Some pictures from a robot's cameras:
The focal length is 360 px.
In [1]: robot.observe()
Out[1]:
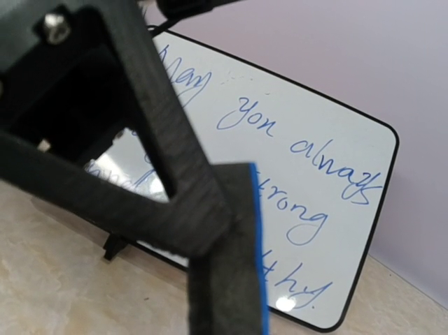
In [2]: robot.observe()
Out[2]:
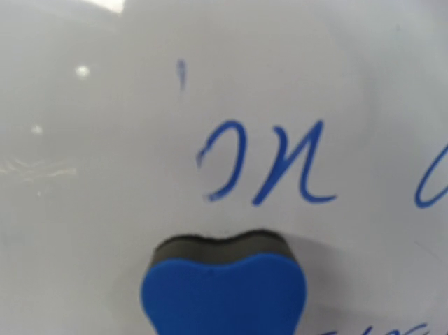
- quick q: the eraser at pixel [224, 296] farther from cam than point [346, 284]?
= nope
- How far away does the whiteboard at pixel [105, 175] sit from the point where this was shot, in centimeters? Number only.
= 8.9
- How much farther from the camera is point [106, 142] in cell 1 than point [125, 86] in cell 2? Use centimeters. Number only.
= 6.3
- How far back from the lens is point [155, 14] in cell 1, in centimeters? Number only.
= 85.4
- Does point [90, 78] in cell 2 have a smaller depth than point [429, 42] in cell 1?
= yep
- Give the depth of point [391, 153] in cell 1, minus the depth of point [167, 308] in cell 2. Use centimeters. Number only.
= 38.2
